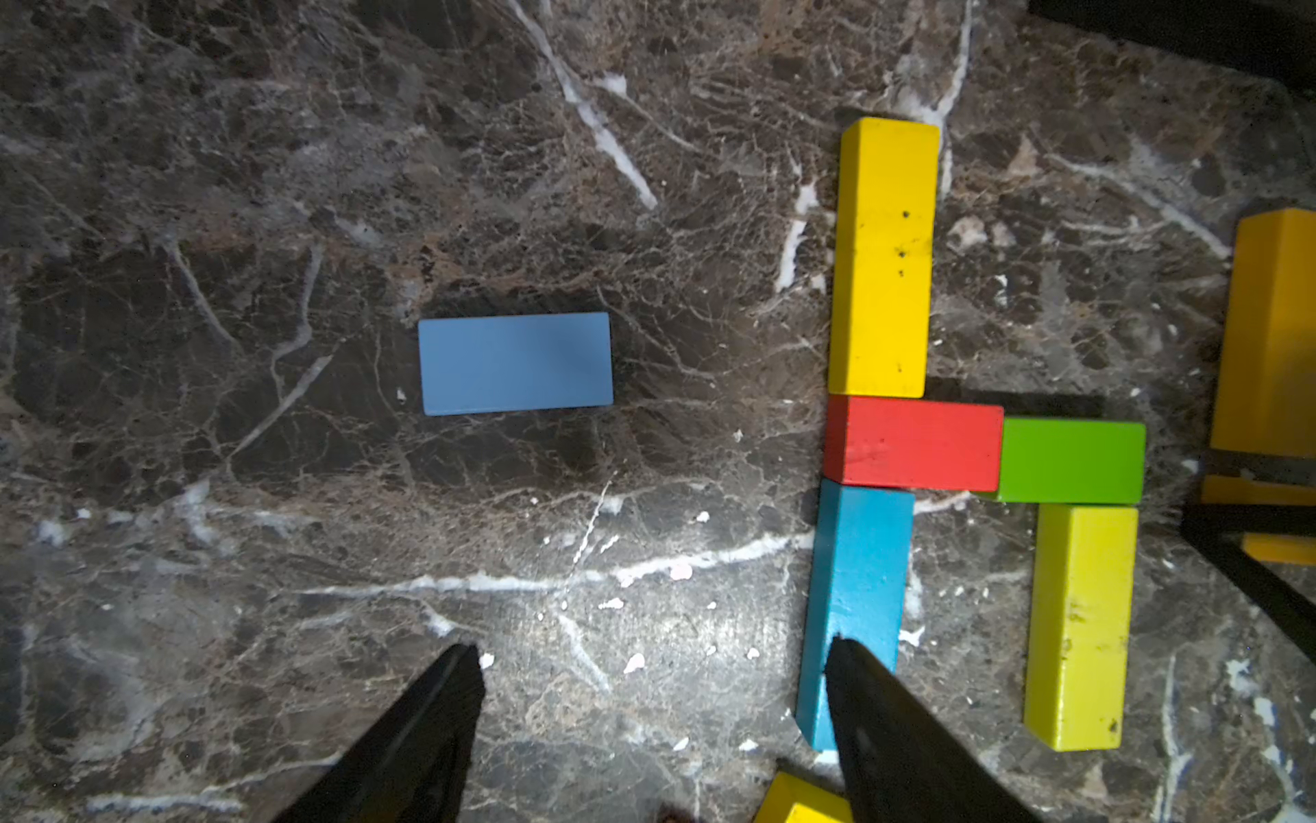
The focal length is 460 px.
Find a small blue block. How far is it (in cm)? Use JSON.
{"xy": [516, 363], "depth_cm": 14.9}
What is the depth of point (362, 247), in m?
0.16
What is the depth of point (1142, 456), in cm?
17.3
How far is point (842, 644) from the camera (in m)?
0.09
